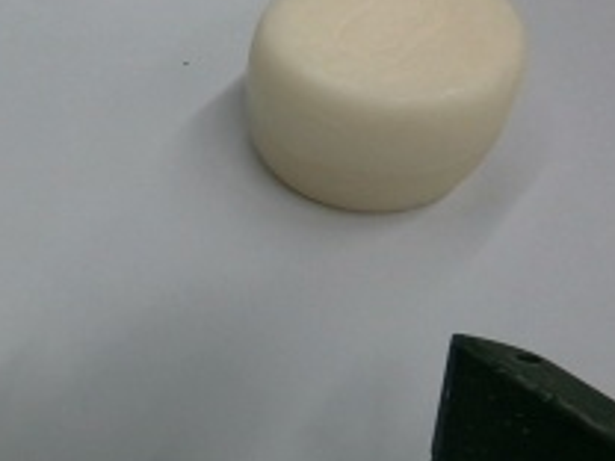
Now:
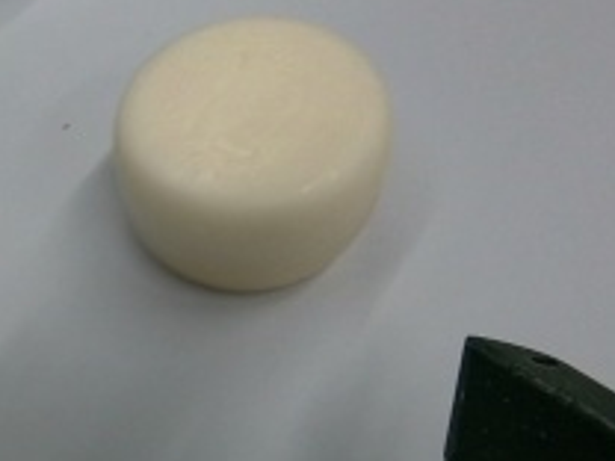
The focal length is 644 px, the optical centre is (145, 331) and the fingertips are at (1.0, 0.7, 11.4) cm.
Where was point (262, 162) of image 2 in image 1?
[401, 70]
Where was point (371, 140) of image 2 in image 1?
[509, 60]
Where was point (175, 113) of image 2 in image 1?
[319, 25]
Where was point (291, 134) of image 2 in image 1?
[431, 49]
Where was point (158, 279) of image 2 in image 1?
[269, 197]
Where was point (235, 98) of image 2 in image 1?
[376, 17]
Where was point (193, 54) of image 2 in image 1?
out of view
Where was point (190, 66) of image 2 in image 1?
out of view
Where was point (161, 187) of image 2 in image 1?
[301, 85]
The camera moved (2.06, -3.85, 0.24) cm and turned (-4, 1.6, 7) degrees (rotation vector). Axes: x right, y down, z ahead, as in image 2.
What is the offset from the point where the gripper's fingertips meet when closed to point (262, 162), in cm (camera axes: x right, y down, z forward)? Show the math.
Match in image 1: (401, 70)
Lens distortion: small
Without the rotation = (401, 70) rotated by (4, -1.6, -7) degrees = (351, -10)
Shift in y = -10 - 162 = -172 px
Pixels from centre = -10 - 331 = -341 px
Depth = (focal length * move down - pixels from centre * move ahead) / shift = (644 * (-3.85) - (-341) * 0.24) / (-172) = (-2479.4 - (-81.84)) / (-172) = -2397.56 / (-172) = 13.9 cm
Right of the camera = (x - centre x) * depth / focal length = (262 - 145) * 13.9 / 644 = 2.5 cm
Down from the camera = (y - centre y) * depth / focal length = (162 - 331) * 13.9 / 644 = -3.6 cm
From the fingertips = (right, down, depth) - fingertips = (2.5, -3.6, 13.9) - (1.0, 0.7, 11.4) = (1.5, -4.3, 2.5) cm
Would the fingertips close on that exact spot? no
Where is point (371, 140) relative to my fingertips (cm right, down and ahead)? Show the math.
Match in image 1: (509, 60)
Lens distortion: small
Without the rotation = (509, 60) rotated by (4, -1.6, -7) degrees = (459, -33)
Shift in y = -33 - 140 = -173 px
Pixels from centre = -33 - 331 = -364 px
Depth = (focal length * move down - pixels from centre * move ahead) / shift = (644 * (-3.85) - (-364) * 0.24) / (-173) = (-2479.4 - (-87.36)) / (-173) = -2392.04 / (-173) = 13.8 cm
Right of the camera = (x - centre x) * depth / focal length = (371 - 145) * 13.8 / 644 = 4.8 cm
Down from the camera = (y - centre y) * depth / focal length = (140 - 331) * 13.8 / 644 = -4.1 cm
From the fingertips = (right, down, depth) - fingertips = (4.8, -4.1, 13.8) - (1.0, 0.7, 11.4) = (3.8, -4.8, 2.4) cm
Would the fingertips close on that exact spot? no
